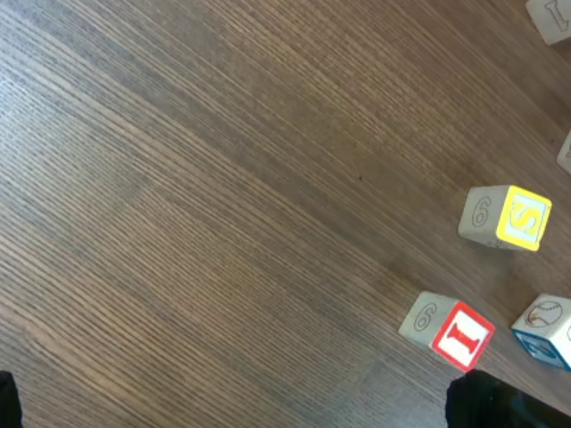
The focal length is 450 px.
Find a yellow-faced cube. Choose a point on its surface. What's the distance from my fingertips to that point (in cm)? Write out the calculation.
Where the fingertips would meet: pixel (238, 395), depth ≈ 9.5 cm
Yellow-faced cube: pixel (506, 215), depth ≈ 24.0 cm
Ahead = object depth - fingertip depth = 24.0 - 9.5 = 14.5 cm
Right of the fingertips ≈ 14.2 cm
Down from the fingertips ≈ -4.4 cm
Distance = √(ahead² + right² + down²) = √(14.5² + 14.2² + (-4.4)²) = 20.8 cm
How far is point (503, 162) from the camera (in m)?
0.274
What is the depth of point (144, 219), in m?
0.229
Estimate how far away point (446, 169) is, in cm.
26.5
